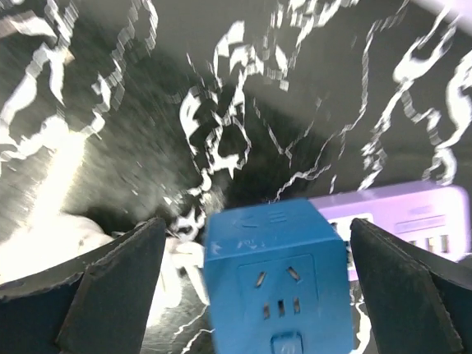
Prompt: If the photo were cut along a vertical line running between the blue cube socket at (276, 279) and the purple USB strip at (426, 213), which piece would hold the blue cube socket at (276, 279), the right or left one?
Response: left

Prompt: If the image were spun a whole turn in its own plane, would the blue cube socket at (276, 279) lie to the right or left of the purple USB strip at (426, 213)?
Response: left

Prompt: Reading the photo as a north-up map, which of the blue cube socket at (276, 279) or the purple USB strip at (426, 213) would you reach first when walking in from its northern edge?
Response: the purple USB strip

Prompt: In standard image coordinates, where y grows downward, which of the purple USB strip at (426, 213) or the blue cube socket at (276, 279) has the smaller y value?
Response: the purple USB strip

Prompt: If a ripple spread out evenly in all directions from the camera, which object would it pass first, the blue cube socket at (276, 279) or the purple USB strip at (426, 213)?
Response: the blue cube socket

